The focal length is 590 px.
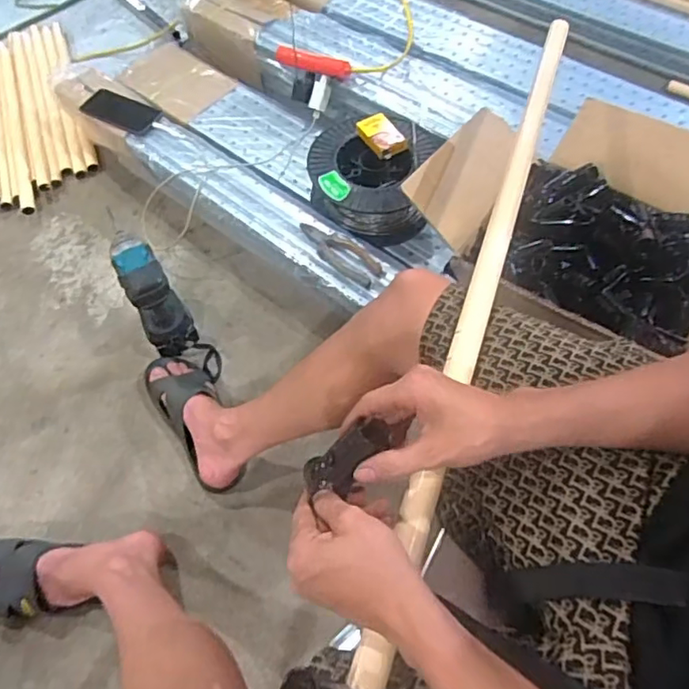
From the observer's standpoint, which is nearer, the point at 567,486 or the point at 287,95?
the point at 567,486

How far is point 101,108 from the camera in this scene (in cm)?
109.1

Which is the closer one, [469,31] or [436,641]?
[436,641]

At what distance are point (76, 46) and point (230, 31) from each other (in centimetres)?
46.3

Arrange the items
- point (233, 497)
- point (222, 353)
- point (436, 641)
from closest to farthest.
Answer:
1. point (436, 641)
2. point (233, 497)
3. point (222, 353)

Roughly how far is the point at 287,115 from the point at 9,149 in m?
0.61

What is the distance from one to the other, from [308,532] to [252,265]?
0.74m

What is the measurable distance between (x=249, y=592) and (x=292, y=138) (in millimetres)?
824

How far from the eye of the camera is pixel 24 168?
121.4 centimetres

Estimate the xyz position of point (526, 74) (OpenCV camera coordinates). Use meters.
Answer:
(0.413, -0.619, 1.249)

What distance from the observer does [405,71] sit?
1.25 metres

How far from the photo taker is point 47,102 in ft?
4.20

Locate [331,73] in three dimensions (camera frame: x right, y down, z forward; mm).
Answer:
(-25, -557, 1119)

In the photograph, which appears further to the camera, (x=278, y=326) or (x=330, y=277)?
(x=278, y=326)

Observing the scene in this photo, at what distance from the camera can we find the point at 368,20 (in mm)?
1355

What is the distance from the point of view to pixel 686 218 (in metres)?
0.86

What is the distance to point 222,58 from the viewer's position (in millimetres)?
1329

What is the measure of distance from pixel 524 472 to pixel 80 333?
34.32 inches

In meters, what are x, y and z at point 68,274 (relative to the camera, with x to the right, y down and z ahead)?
(-0.536, -0.148, 1.132)

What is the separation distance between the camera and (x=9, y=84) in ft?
4.30

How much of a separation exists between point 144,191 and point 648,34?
124.7cm

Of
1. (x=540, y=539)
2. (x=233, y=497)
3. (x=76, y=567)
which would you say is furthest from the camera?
(x=233, y=497)

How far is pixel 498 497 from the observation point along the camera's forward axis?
0.52 meters
